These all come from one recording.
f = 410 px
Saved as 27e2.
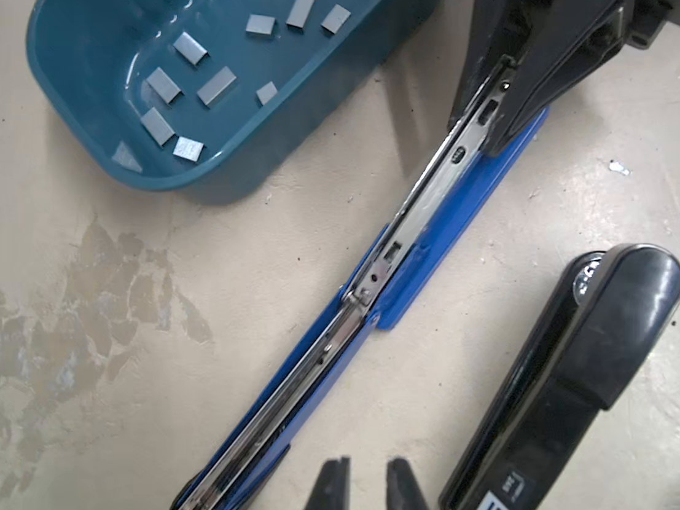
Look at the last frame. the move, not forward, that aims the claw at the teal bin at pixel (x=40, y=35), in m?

0.182 to the left, 0.081 up

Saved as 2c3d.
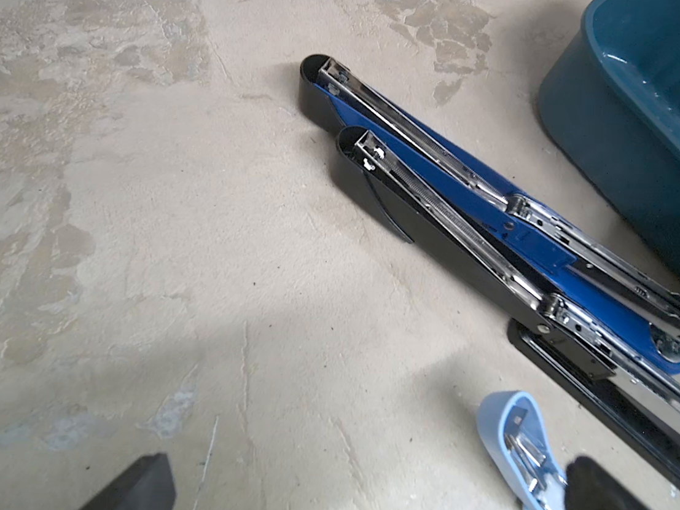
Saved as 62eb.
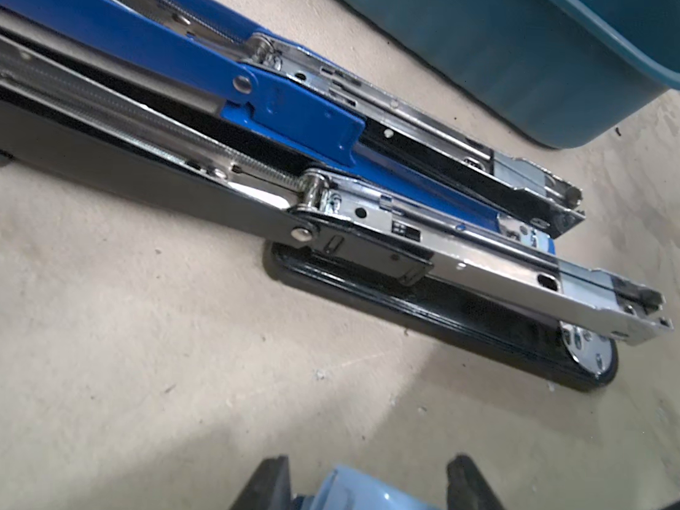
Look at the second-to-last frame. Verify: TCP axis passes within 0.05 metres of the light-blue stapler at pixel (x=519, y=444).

No.

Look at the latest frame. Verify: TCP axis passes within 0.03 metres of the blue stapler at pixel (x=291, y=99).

No.

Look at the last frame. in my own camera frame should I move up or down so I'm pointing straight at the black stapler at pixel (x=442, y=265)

up

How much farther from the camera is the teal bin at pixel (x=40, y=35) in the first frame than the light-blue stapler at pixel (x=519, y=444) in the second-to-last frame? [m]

0.051

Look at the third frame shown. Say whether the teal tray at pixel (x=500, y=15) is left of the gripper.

No.

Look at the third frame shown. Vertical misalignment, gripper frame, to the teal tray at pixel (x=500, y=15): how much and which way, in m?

0.090 up

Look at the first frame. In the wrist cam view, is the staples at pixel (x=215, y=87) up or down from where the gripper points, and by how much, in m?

0.051 up

